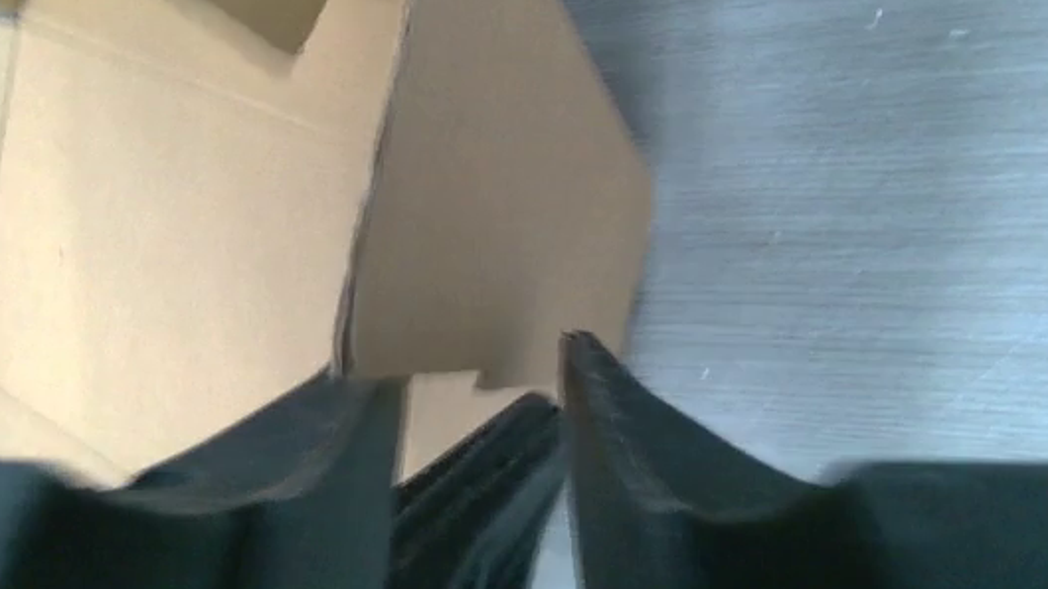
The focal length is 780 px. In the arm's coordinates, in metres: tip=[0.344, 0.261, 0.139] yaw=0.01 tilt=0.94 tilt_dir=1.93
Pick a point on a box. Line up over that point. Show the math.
Box: at (240, 105)
Where the gripper would land: (557, 324)
Offset right in the picture ~ -0.154 m
Offset up in the picture ~ 0.073 m
Picture right, in the arm's axes = (cos(yaw), sin(yaw)) = (cos(0.01), sin(0.01)) = (1.000, 0.010)
Picture up, in the arm's axes = (-sin(yaw), cos(yaw)) = (-0.010, 1.000)
Move = offset right * picture right + offset up * picture up = -0.154 * (1.000, 0.010) + 0.073 * (-0.010, 1.000) = (-0.155, 0.071) m
Goal = tip + move = (0.344, 0.261) + (-0.155, 0.071) = (0.189, 0.332) m
Length of the move = sqrt((-0.155)**2 + 0.071**2) = 0.170 m
Lined up before moving (within 0.02 m)? 0.170 >= 0.02, so no
